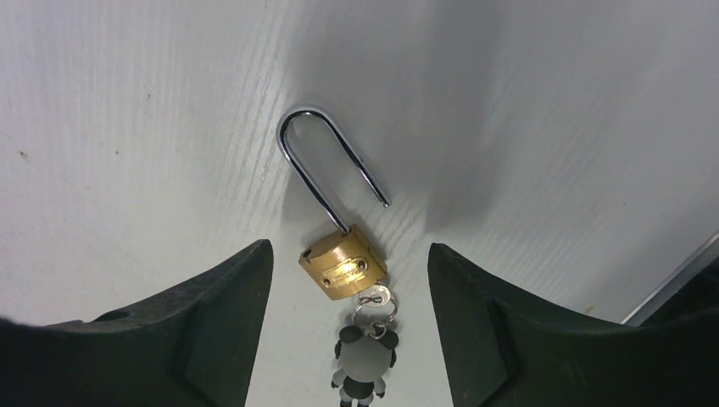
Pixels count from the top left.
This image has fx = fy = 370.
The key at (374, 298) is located 4.3 centimeters from the end effector's fingertips.
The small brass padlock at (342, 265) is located 1.0 centimeters from the end effector's fingertips.
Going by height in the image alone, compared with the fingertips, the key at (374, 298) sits lower.
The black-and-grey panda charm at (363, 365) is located 7.2 centimeters from the end effector's fingertips.
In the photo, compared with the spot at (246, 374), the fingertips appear higher.
